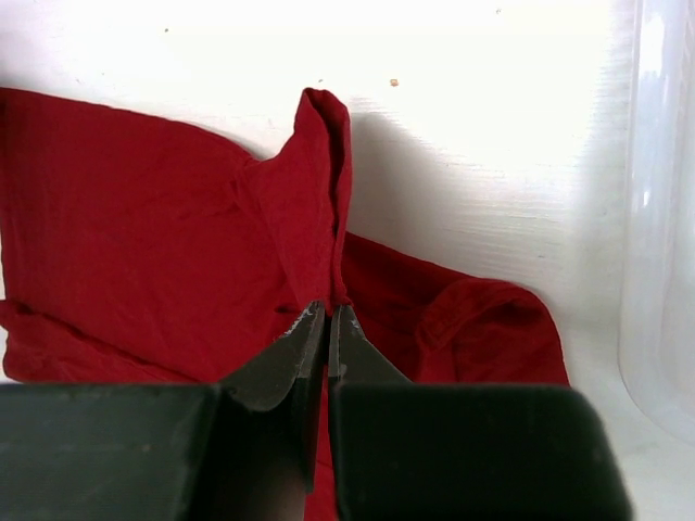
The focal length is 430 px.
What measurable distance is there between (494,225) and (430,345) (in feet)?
0.291

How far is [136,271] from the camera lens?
43.0cm

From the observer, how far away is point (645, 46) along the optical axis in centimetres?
19.7

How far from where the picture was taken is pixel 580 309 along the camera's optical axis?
265mm

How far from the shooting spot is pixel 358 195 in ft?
1.029

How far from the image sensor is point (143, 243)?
0.417 metres

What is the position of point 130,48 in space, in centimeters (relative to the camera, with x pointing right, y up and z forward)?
(-19.4, 19.6, 37.6)

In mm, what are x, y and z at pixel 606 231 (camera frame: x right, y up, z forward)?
(154, 21, 251)

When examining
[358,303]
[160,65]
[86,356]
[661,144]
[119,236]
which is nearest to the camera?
[661,144]

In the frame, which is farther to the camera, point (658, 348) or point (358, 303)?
point (358, 303)

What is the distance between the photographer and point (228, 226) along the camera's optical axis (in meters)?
0.365

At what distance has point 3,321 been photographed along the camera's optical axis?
53.8cm

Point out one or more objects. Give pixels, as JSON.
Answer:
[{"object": "crimson t-shirt", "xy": [320, 195]}]

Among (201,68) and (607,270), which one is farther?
(201,68)

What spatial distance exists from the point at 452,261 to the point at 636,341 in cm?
12.0

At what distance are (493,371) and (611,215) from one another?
12.1 cm

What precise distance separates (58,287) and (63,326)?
0.154 ft

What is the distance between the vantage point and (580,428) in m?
0.033
